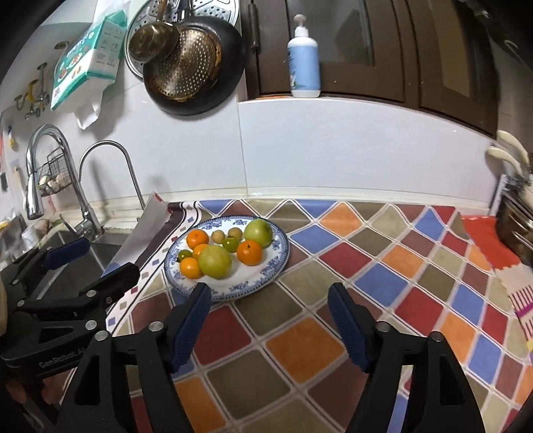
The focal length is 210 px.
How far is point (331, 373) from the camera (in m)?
0.173
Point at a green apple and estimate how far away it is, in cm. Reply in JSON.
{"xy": [258, 230], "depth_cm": 33.7}
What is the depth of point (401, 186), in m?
0.386
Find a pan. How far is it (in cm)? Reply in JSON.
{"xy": [199, 75], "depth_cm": 27.7}
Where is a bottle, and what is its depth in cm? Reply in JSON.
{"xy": [304, 63], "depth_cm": 28.6}
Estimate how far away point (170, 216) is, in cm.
46.9
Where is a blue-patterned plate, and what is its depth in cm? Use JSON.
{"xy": [245, 280], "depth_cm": 29.1}
